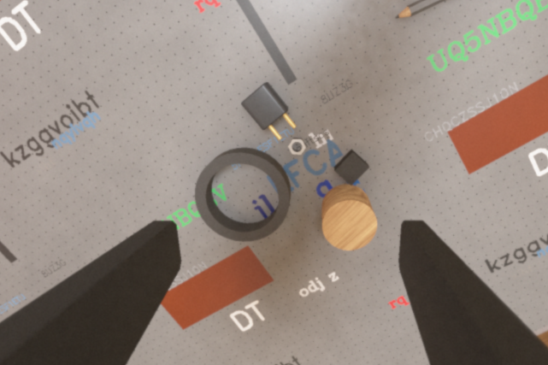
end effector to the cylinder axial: 22.9 centimetres
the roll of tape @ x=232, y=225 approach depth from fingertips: 26.5 centimetres
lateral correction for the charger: Left
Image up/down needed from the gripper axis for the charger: Up
